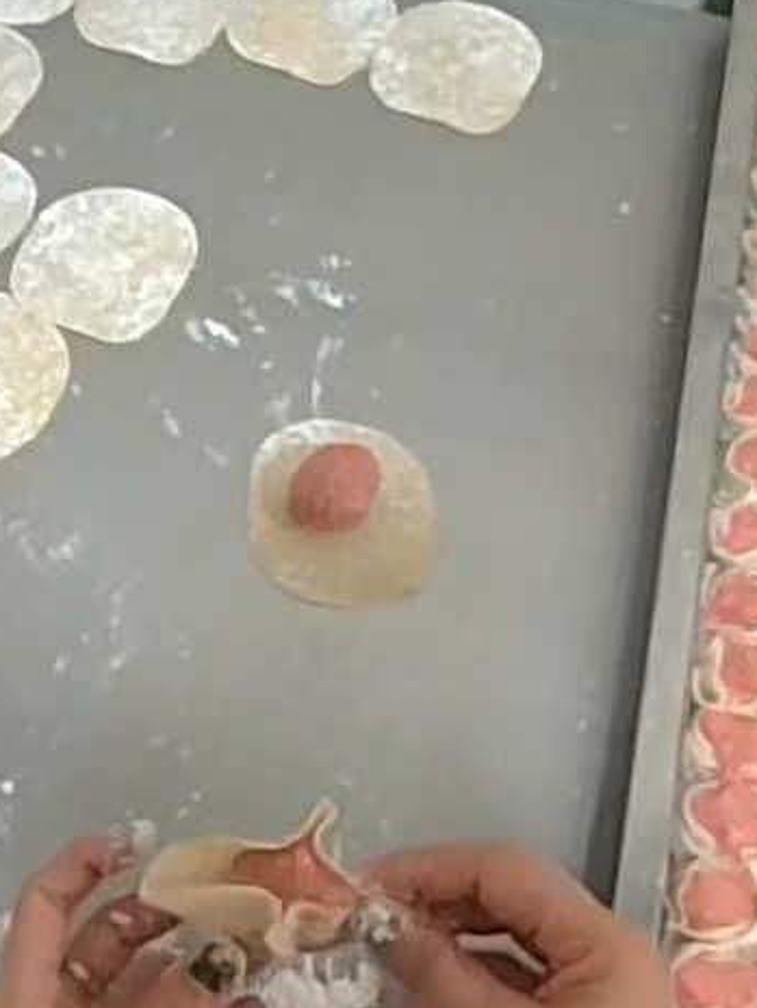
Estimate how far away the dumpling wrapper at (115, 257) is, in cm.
64.1
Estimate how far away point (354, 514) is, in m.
0.561
